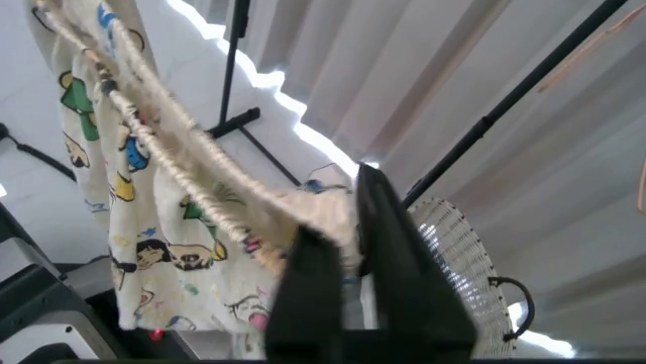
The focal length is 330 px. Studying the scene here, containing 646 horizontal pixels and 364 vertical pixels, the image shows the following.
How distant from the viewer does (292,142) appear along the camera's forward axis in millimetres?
1414

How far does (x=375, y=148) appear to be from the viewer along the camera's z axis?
4.385 feet

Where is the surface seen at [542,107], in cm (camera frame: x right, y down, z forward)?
(59.8, -20.0, 87.0)

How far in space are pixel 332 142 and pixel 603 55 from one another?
3.103 ft

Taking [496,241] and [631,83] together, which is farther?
[496,241]

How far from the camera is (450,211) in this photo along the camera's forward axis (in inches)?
36.04

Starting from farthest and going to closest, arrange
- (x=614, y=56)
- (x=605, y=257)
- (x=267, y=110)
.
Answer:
(x=267, y=110)
(x=605, y=257)
(x=614, y=56)

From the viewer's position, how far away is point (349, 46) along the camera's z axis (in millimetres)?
1182

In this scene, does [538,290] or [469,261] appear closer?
[469,261]

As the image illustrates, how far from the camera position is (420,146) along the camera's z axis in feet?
3.89

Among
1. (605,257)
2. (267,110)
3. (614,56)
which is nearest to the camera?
(614,56)

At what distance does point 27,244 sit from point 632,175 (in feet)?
4.19

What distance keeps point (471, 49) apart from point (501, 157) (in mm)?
338

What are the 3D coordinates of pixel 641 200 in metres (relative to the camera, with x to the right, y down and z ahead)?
(0.822, 0.049, 0.823)

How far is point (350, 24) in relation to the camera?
1.14 meters

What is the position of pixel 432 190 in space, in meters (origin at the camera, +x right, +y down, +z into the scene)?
(0.417, 0.033, 1.218)

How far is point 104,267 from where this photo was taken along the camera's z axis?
71.3cm

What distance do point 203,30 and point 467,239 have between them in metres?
1.50

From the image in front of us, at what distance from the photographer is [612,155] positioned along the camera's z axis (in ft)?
2.71

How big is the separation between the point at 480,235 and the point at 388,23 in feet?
2.62

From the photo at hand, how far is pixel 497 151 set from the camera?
99.7 centimetres

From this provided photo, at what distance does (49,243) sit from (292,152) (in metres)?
0.86

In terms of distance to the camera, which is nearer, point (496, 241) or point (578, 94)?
point (578, 94)
